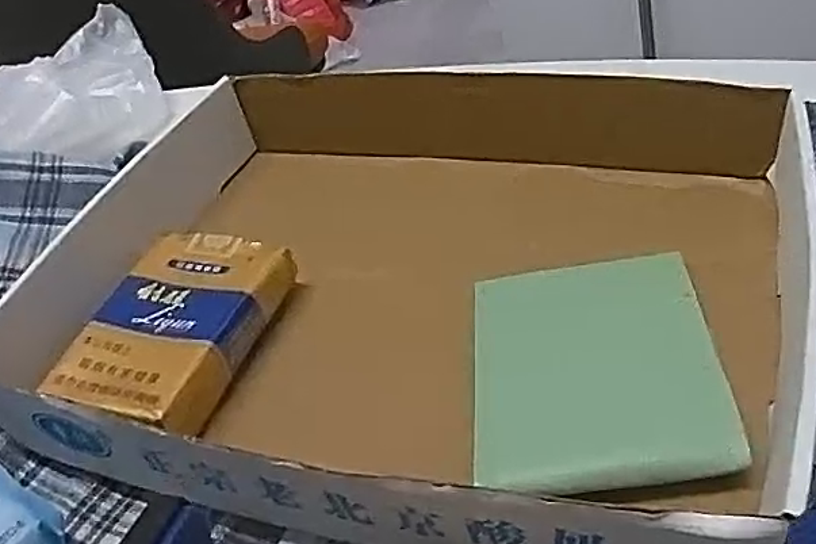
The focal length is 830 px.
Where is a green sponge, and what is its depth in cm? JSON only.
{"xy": [597, 371], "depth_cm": 23.0}
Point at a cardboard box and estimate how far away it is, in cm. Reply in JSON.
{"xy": [401, 188], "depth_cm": 32.8}
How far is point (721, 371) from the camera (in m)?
0.221
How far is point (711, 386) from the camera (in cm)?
21.6
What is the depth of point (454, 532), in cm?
18.1
